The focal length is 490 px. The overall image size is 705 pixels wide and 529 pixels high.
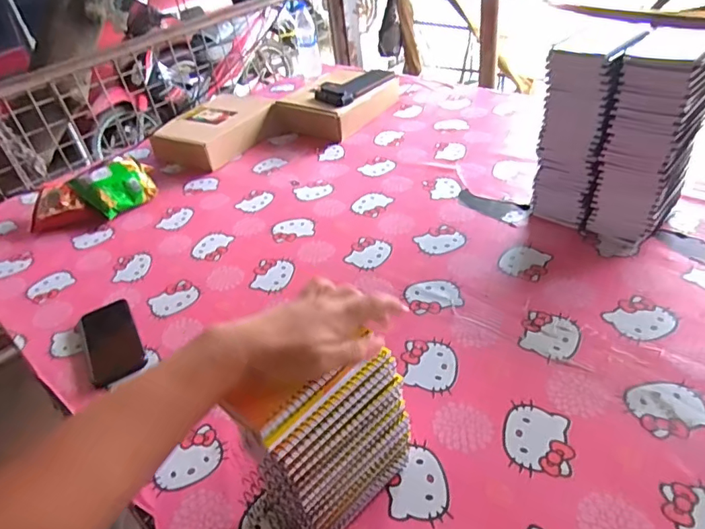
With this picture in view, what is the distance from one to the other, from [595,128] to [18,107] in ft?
4.028

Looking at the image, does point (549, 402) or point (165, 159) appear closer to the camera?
point (549, 402)

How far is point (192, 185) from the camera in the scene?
1123 millimetres

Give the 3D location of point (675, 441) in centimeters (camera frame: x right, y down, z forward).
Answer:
(34.7, 19.0, 52.9)

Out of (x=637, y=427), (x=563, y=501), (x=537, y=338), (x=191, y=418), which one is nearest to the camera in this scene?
(x=191, y=418)

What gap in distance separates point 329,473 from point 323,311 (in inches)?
5.64

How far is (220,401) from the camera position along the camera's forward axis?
36.4cm

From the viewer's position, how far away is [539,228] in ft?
2.764

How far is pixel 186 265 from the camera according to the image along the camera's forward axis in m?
0.894

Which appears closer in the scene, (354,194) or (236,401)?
(236,401)

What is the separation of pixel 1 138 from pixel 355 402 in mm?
1187

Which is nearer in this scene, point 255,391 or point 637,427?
point 255,391

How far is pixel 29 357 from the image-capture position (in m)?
0.744

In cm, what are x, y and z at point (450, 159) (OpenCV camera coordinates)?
(21.4, -23.0, 107.7)

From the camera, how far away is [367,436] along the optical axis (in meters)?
0.445

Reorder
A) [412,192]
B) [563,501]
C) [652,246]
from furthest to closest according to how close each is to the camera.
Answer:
1. [412,192]
2. [652,246]
3. [563,501]

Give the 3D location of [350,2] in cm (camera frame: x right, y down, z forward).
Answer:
(-0.8, -92.5, 174.0)

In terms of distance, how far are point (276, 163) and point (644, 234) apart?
0.762 metres

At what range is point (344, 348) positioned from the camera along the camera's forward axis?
1.263 ft

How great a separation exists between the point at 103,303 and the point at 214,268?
0.617 ft

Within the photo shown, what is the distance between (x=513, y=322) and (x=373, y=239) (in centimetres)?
29.4

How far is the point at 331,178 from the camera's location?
1069mm

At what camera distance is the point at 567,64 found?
68.5cm
